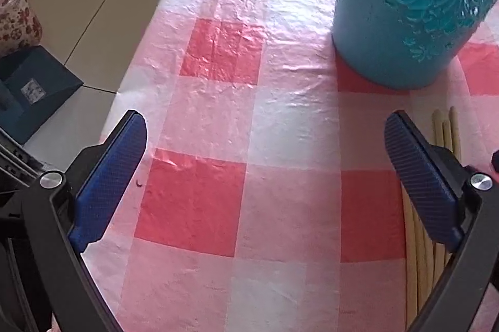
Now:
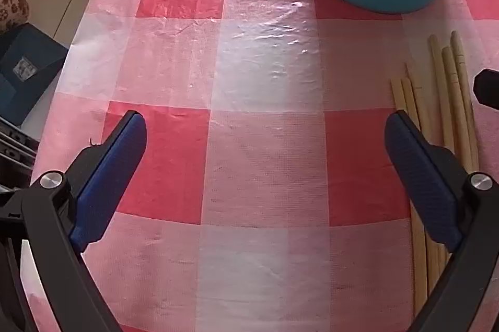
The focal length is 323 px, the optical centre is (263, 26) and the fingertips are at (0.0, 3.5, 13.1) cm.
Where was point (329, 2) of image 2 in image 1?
[349, 76]
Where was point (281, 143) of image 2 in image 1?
[304, 194]
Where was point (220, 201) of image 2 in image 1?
[251, 239]
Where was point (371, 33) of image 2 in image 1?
[383, 106]
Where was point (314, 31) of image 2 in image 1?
[335, 102]
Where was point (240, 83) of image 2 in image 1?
[271, 142]
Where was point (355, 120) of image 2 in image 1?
[365, 179]
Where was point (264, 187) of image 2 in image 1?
[288, 229]
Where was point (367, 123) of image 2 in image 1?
[376, 181]
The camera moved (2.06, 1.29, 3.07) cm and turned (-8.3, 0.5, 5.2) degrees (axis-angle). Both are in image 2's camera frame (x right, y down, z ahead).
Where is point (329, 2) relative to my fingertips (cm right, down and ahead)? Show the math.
Same point in image 1: (349, 76)
Lens distortion: too large to triangulate
Estimated depth: about 19.4 cm
Right of the camera = (x - centre x) * depth / focal length = (329 - 263) * 19.4 / 323 = 4.0 cm
Down from the camera = (y - centre y) * depth / focal length = (2 - 26) * 19.4 / 323 = -1.4 cm
From the fingertips = (right, down, depth) - fingertips = (4.0, -1.4, 19.4) - (0.0, 3.5, 13.1) = (4.0, -4.9, 6.3) cm
Would closing now pinch that exact spot? no
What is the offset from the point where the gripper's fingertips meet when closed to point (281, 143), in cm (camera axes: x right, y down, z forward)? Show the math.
Same point in image 1: (304, 194)
Lens distortion: too large to triangulate
Estimated depth: about 14.3 cm
Right of the camera: about 0.8 cm
Down from the camera: about 5.5 cm
From the fingertips = (right, down, depth) - fingertips = (0.8, 5.5, 14.3) - (0.0, 3.5, 13.1) = (0.8, 2.0, 1.2) cm
Would closing now pinch that exact spot? no
